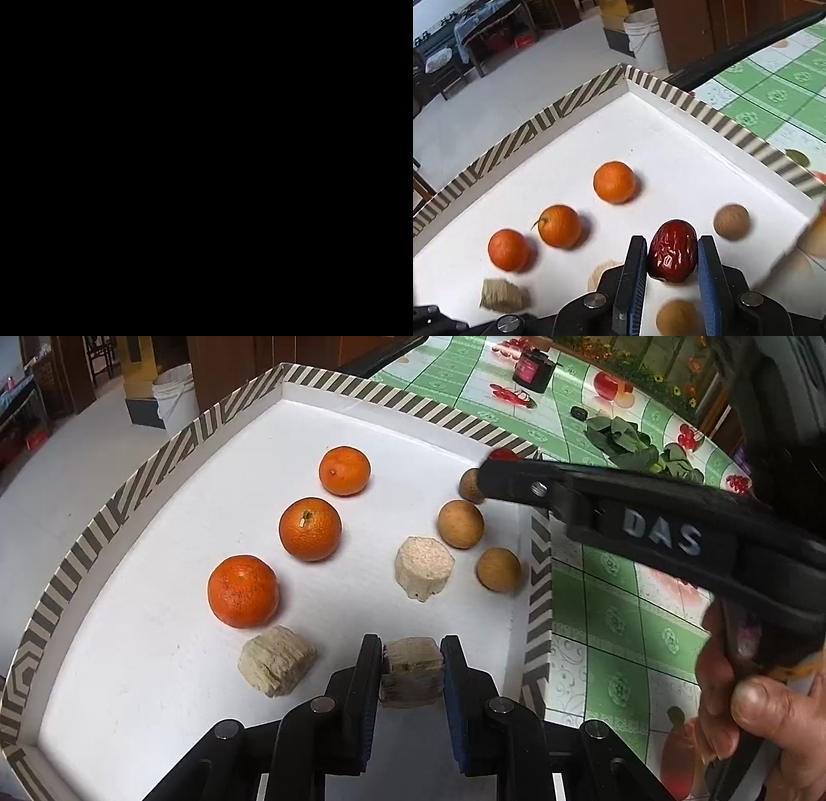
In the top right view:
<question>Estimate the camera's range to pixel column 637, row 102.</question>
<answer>Approximately 28.3 cm</answer>
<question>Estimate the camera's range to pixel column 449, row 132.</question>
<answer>Approximately 245.8 cm</answer>
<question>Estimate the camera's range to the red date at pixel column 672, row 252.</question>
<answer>Approximately 10.8 cm</answer>
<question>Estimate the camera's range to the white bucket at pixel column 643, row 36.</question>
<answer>Approximately 169.6 cm</answer>
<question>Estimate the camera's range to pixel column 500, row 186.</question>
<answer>Approximately 26.4 cm</answer>
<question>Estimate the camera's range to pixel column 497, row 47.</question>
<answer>Approximately 336.9 cm</answer>
